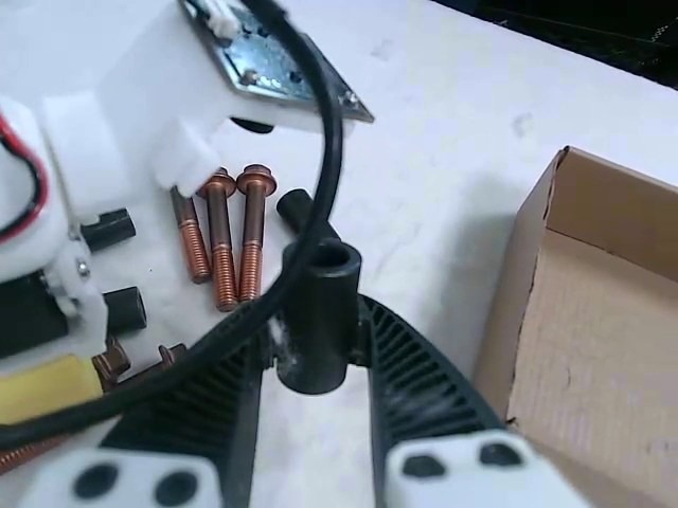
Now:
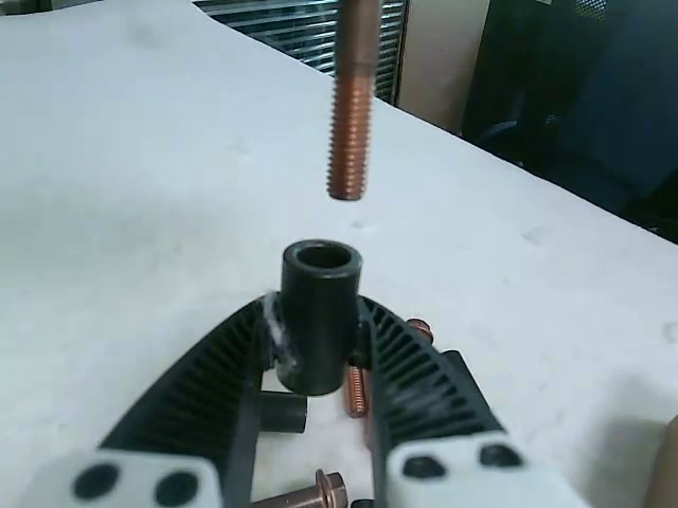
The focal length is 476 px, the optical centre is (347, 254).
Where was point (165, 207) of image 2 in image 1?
out of view
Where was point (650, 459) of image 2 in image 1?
[502, 248]
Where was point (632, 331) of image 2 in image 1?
[484, 132]
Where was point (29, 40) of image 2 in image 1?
out of view
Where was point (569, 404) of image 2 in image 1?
[424, 215]
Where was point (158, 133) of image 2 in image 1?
out of view
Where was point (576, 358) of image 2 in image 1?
[430, 169]
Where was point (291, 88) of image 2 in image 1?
out of view
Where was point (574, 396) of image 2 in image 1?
[429, 206]
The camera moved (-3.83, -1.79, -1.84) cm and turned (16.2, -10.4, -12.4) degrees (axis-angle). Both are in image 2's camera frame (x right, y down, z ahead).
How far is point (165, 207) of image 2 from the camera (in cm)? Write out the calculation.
Same point in image 1: out of view, so can't triangulate
Depth by eye ≈ 34.6 cm
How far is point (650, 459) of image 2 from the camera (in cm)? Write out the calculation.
Same point in image 1: (502, 248)
Lens distortion: small
Without the rotation = (502, 248) rotated by (-16.2, 10.4, 12.4) degrees = (597, 440)
Parallax in x = 597 - 650 = -53 px
Pixels from centre = 597 - 347 = 250 px
Depth = (focal length · move right - pixels from centre · move ahead) / parallax = (476 · (-3.83) - 250 · (-1.84)) / (-53) = (-1823.08 - (-460)) / (-53) = -1363.08 / (-53) = 25.7 cm
